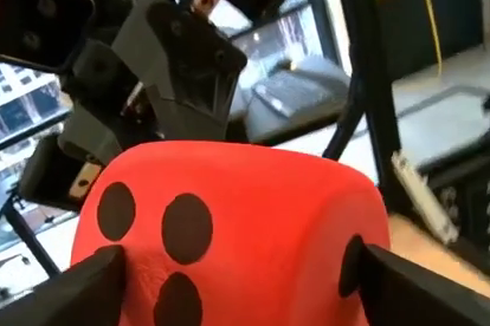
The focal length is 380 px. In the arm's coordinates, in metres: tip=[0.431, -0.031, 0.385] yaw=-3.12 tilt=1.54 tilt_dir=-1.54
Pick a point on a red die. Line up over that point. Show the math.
Red die: at (230, 250)
Going straight down, the gripper lands at: (232, 261)
Error right in the image ≈ 0.003 m
Error up in the image ≈ -0.018 m, ignoring height (the point only appears above the landing spot because of the viewpoint)
Image right, in the arm's axes = (cos(yaw), sin(yaw)) = (cos(-3.12), sin(-3.12)) = (-1.000, -0.022)
Image up, in the arm's axes = (-sin(yaw), cos(yaw)) = (0.022, -1.000)
Move = error right × image right + error up × image up = 0.003 × (-1.000, -0.022) + (-0.018) × (0.022, -1.000) = (-0.003, 0.018) m
Goal = tip + move = (0.431, -0.031) + (-0.003, 0.018) = (0.428, -0.013) m
Distance to move = √((-0.003)² + 0.018²) = 0.018 m
Already lined up (within 0.02 m)? 0.018 < 0.02, so yes
